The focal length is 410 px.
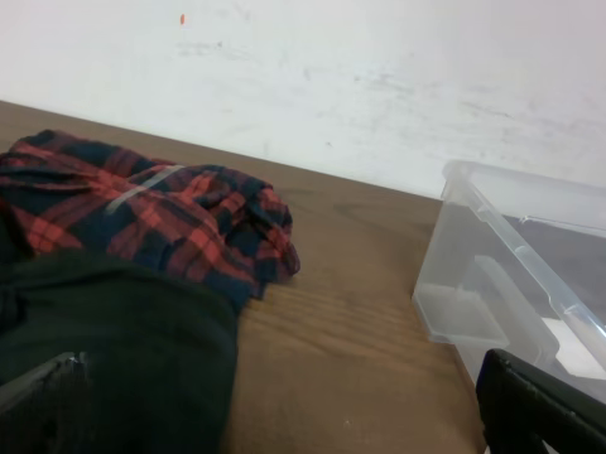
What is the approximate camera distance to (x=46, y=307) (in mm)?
220

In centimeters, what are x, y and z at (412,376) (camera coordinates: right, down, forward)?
(8.4, 11.5, 32.0)

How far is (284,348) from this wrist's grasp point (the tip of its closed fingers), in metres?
0.226

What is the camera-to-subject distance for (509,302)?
28.3cm

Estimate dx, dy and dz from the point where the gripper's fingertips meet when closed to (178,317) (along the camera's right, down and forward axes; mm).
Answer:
(-70, 22, 154)

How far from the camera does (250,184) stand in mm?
389

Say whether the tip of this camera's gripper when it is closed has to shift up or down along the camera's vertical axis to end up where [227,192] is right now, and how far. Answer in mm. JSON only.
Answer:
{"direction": "up", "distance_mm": 65}

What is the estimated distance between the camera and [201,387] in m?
0.221

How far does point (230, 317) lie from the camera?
27.8 cm

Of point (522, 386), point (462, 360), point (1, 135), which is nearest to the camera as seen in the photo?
point (522, 386)

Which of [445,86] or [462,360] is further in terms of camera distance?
[445,86]

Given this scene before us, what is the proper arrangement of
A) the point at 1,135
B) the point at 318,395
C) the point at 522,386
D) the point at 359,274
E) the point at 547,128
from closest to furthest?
the point at 522,386
the point at 318,395
the point at 359,274
the point at 1,135
the point at 547,128

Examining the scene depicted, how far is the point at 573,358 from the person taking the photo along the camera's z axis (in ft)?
0.776

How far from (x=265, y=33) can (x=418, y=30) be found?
19.0cm

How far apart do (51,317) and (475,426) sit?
0.941ft

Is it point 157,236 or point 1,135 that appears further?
point 1,135

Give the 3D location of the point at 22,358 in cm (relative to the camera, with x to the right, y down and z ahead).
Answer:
(-13.8, 6.5, 19.1)

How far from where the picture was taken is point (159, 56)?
0.541 m

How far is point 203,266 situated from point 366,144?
0.368 meters

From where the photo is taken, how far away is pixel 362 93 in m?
0.558

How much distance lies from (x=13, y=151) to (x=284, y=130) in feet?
1.110

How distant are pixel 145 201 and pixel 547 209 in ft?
1.170

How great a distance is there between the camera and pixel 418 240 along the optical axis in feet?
1.673

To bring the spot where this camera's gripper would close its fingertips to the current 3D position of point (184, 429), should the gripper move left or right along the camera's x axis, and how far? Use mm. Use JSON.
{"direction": "left", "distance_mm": 51}

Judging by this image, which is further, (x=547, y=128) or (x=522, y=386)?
(x=547, y=128)

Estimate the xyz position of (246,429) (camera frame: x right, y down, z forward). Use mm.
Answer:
(-35, 125, 250)

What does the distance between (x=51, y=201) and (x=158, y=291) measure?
15.3cm
